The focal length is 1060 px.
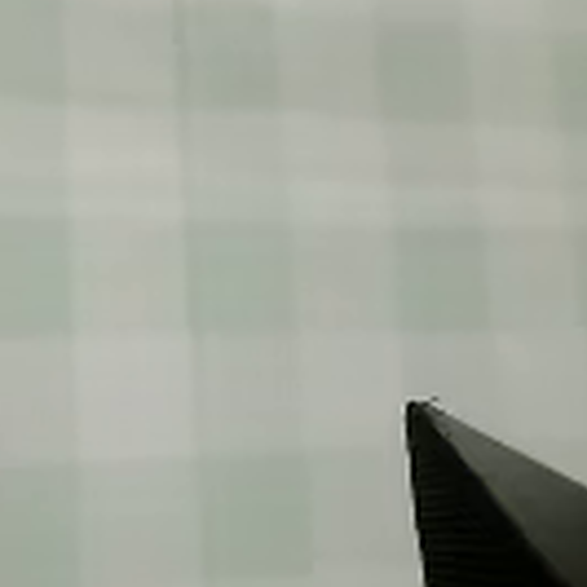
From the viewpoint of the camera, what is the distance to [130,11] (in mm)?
355

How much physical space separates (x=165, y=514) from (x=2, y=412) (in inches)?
2.38

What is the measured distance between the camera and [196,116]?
35.9cm

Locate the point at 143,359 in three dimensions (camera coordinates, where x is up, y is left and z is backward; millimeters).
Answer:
(-21, 48, -338)

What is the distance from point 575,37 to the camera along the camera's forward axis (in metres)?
0.429

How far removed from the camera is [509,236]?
40.1 centimetres

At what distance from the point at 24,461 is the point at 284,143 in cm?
14.0

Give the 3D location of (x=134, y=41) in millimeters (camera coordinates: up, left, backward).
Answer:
(85, 54, -354)

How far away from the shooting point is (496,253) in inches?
15.63

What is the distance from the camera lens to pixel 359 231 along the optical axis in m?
0.376

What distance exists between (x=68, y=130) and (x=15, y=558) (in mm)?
136

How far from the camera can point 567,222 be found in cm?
41.2

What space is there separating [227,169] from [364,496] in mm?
120

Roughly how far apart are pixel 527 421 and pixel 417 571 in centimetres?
6.9

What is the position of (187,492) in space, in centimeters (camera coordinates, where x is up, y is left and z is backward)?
(-6.3, 3.4, -33.7)

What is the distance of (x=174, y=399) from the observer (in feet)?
1.114

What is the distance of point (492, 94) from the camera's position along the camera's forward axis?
40.8cm

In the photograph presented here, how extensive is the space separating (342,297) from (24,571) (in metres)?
0.138
